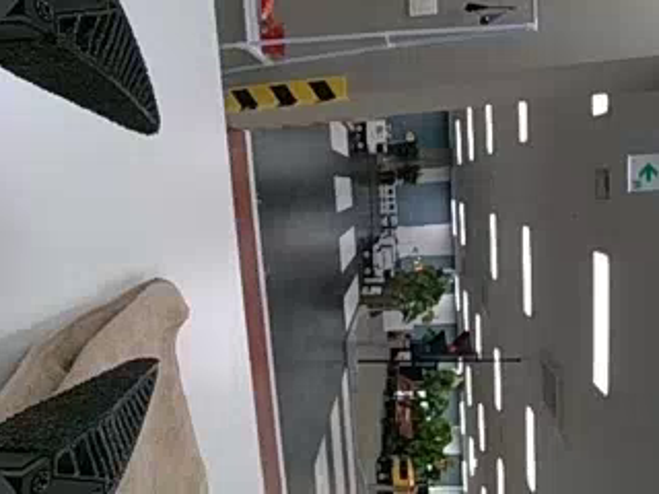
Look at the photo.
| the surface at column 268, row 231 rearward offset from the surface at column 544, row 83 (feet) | 4.1 |
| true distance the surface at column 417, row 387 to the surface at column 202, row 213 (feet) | 37.9 |
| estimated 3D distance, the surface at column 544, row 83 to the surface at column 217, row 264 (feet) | 7.2 |
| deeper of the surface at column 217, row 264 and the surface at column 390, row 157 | surface at column 390, row 157 |
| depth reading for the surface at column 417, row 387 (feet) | 36.9 |
